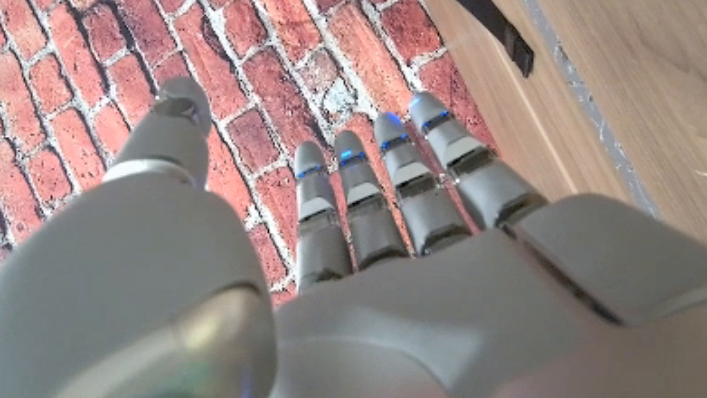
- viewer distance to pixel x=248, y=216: 24 inches.
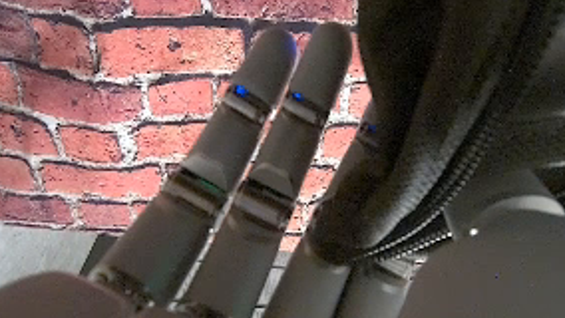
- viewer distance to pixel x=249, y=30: 25 inches.
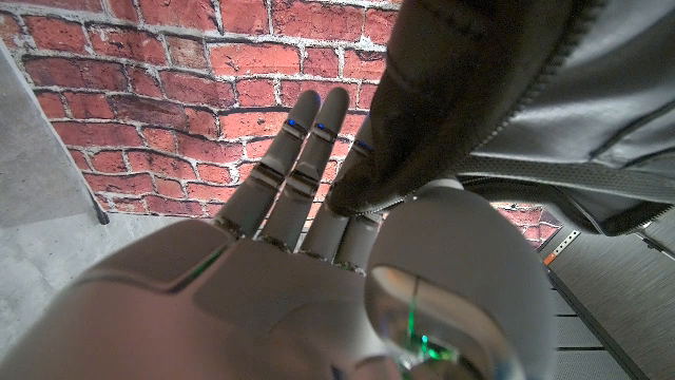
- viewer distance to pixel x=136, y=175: 27 inches.
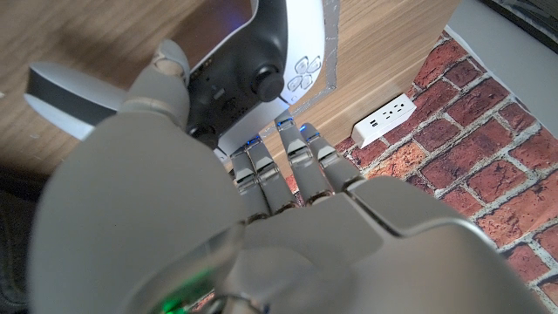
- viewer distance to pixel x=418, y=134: 20 inches.
